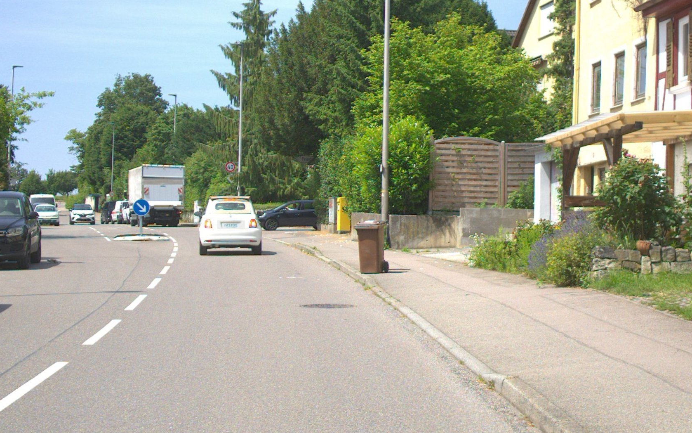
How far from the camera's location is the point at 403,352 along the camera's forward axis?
1375 cm

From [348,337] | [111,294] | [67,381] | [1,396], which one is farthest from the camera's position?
[111,294]

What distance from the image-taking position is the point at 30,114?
5594 centimetres

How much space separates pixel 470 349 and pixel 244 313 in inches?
208

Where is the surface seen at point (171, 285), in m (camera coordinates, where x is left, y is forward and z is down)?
(2.94, 23.87, 1.15)

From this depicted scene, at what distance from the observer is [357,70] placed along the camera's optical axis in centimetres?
5204

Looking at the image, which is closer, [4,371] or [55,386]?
[55,386]

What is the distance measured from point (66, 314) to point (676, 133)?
11.1m

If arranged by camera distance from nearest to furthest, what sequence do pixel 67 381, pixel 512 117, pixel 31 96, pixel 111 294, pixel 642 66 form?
1. pixel 67 381
2. pixel 111 294
3. pixel 642 66
4. pixel 512 117
5. pixel 31 96

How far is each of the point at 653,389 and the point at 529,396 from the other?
89cm

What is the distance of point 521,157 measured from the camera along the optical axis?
37.0 meters

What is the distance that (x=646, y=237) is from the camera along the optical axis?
63.4ft

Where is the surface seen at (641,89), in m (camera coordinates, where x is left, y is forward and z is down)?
(-5.97, 28.56, -2.55)

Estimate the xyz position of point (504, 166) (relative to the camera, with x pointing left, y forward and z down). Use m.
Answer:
(-4.15, 37.02, -1.30)

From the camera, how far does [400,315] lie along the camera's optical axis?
58.8 ft

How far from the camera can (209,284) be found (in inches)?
941

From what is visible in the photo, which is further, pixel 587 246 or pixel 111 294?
pixel 111 294

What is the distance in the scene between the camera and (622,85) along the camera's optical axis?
29840 millimetres

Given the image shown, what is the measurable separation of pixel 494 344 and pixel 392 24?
37149 millimetres

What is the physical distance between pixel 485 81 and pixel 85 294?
2297cm

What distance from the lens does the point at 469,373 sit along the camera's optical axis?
12165 mm

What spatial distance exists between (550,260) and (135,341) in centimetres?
785

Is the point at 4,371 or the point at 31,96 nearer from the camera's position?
the point at 4,371
